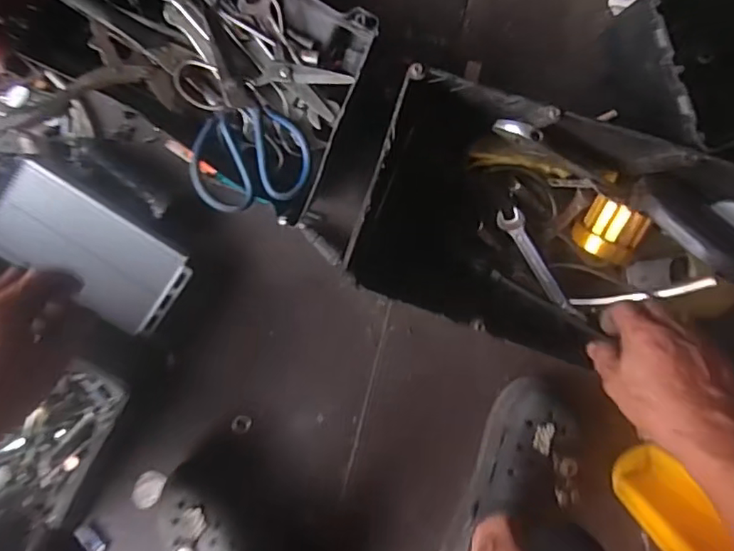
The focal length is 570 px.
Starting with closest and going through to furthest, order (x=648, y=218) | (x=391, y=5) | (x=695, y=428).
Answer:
(x=695, y=428) → (x=648, y=218) → (x=391, y=5)

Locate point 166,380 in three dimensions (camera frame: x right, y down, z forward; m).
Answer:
(-0.240, 0.123, 0.671)

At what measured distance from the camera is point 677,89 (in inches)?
20.65

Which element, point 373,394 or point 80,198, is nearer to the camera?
point 80,198

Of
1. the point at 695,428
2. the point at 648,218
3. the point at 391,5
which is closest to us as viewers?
the point at 695,428

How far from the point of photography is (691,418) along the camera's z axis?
0.400 meters

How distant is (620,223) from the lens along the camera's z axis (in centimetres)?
58.7

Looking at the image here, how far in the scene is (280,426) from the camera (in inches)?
26.68

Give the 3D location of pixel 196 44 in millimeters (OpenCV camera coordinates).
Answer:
(-185, -250, 585)

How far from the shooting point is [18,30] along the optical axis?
0.565 meters

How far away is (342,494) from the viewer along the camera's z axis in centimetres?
68.8

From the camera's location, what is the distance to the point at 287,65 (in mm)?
578

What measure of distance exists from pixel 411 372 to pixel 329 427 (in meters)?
0.114

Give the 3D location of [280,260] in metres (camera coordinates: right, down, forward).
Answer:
(-0.102, -0.018, 0.658)

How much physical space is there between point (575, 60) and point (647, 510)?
1.632 ft

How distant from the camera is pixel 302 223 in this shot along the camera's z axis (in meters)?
0.641

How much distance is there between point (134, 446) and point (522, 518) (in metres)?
0.438

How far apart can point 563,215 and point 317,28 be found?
33.3cm

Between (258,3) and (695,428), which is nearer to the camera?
(695,428)

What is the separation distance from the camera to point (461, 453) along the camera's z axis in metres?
0.708

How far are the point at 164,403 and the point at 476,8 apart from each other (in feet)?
1.945

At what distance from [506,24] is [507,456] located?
1.594ft

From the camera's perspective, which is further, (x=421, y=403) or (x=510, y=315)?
(x=421, y=403)
